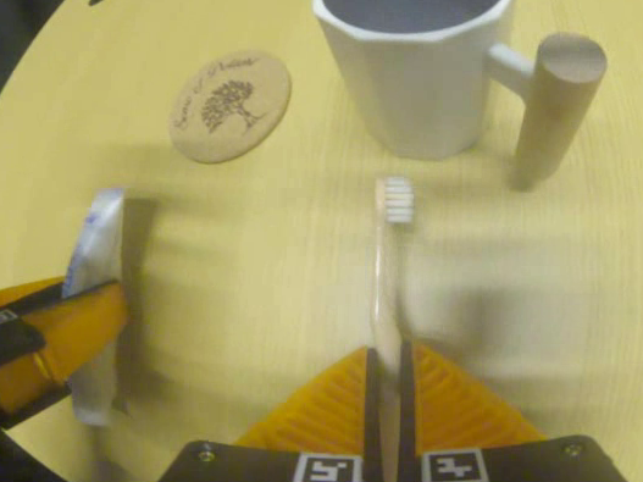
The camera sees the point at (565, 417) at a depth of 153 millimeters.
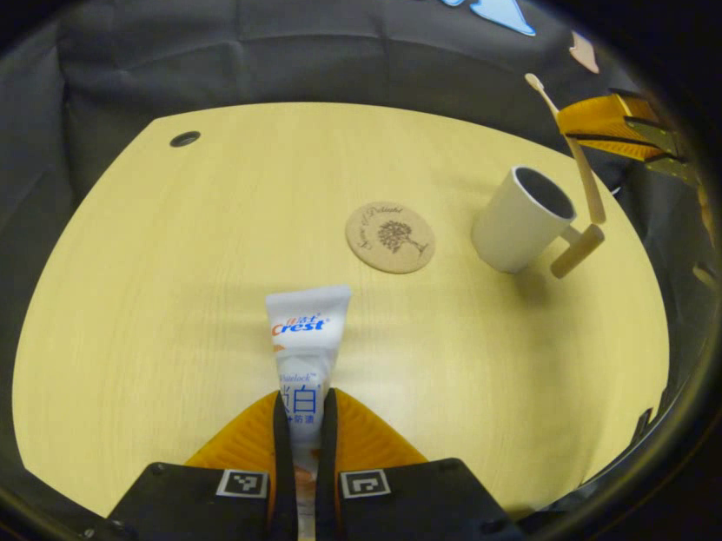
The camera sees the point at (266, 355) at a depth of 205 millimeters.
